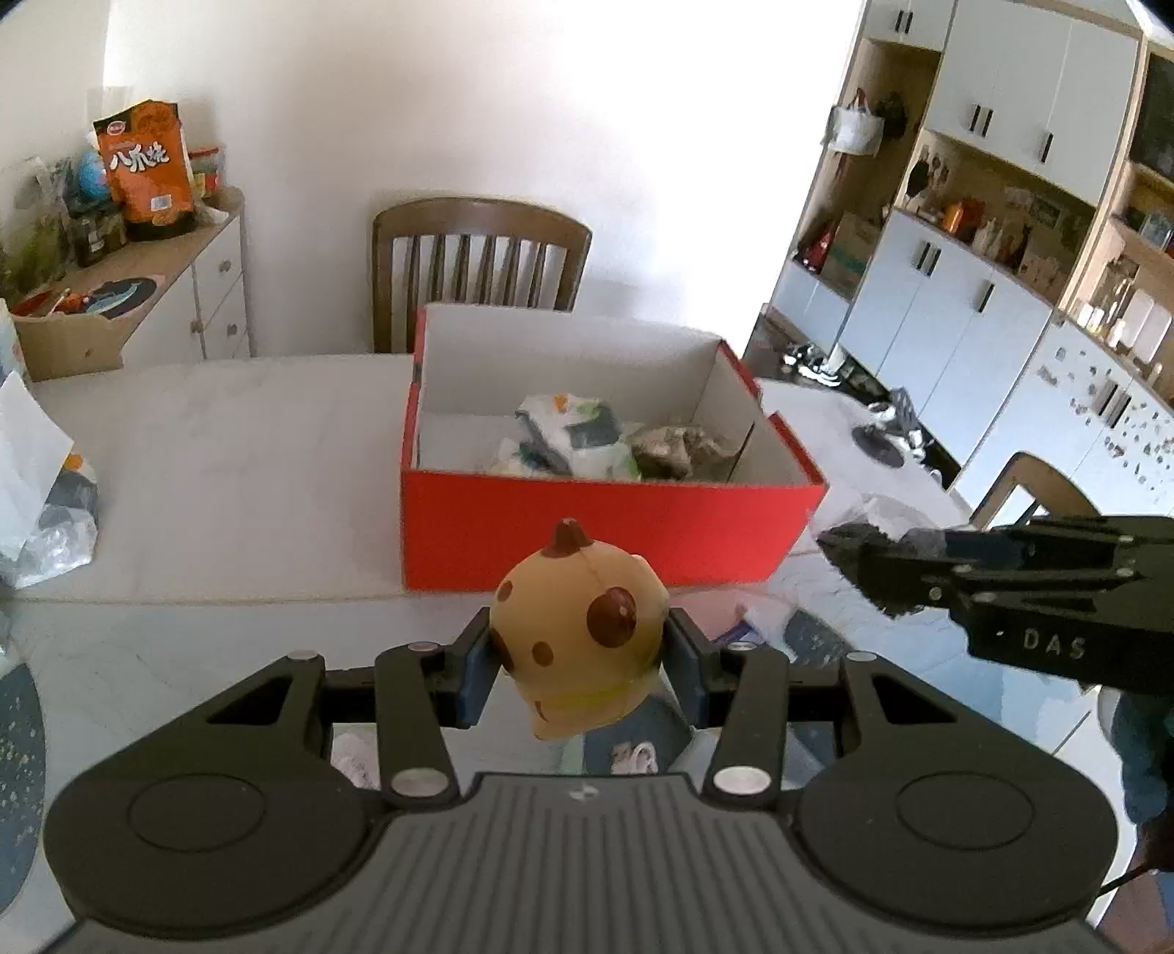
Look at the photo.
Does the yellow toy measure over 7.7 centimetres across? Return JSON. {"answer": false}
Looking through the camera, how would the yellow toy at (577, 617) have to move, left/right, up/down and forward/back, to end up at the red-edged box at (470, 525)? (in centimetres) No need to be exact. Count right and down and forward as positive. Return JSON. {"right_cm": -6, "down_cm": -1, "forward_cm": 20}
